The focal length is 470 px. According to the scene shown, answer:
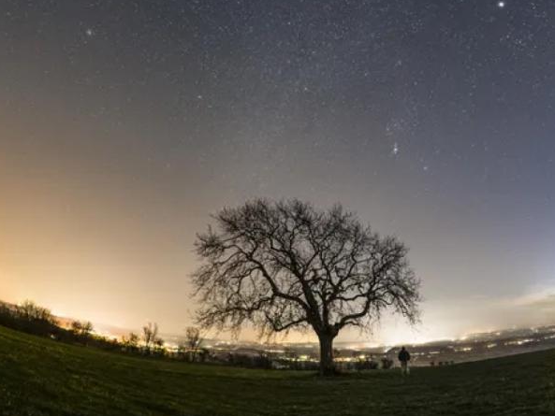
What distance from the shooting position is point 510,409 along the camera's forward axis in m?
19.9

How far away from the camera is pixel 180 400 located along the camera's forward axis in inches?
981

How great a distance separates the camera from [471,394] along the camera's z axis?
25.8m

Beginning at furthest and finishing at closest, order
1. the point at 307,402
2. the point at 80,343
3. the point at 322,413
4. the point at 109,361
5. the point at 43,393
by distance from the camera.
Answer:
the point at 80,343
the point at 109,361
the point at 307,402
the point at 322,413
the point at 43,393

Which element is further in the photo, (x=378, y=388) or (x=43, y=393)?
(x=378, y=388)

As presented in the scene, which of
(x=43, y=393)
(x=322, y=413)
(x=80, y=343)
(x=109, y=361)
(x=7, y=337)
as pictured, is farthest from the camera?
(x=80, y=343)

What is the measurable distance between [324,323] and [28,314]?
144 feet

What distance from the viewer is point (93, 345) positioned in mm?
68937

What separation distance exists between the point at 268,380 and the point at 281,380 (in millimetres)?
2433

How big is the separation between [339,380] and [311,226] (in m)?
17.3

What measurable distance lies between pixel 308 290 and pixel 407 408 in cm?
2932

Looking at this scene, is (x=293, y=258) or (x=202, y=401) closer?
(x=202, y=401)

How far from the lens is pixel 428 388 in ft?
103

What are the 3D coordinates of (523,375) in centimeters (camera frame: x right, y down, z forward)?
(1697, 1148, 3098)

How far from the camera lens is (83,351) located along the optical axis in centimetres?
4633

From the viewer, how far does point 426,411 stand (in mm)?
22249

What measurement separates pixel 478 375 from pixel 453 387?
7.10 metres

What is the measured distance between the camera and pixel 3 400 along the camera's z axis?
610 inches

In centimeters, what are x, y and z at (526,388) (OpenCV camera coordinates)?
(1386, 999, 2504)

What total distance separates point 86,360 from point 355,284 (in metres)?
28.3

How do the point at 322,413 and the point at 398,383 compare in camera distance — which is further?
the point at 398,383

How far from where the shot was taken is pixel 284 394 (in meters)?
31.8

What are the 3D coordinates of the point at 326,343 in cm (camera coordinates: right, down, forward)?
(563, 1428, 5061)
